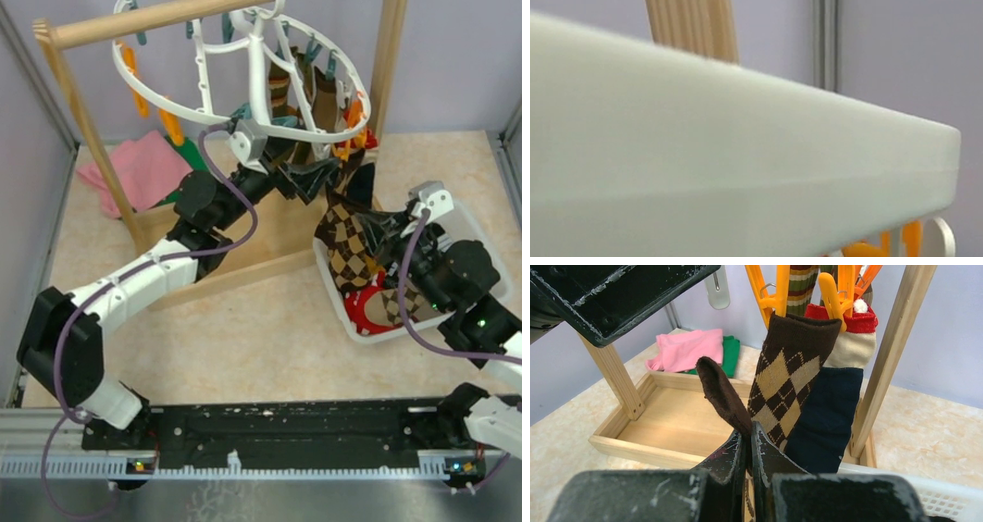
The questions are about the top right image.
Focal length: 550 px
What's the z-distance of the point at [895, 29] from the camera?
A: 74.0 centimeters
B: 45.8 centimeters
A
Give me the depth of the point at [715, 80].
A: 13.9 centimeters
B: 8.1 centimeters
B
the depth at the point at [665, 26]?
A: 20.7 centimeters
B: 33.6 centimeters
C: 12.8 centimeters
D: 54.4 centimeters
B
Report the point-to-point distance between the point at [856, 184] and the point at [714, 17].
A: 22.8 centimeters
B: 38.6 centimeters
C: 65.6 centimeters
D: 111.4 centimeters
A
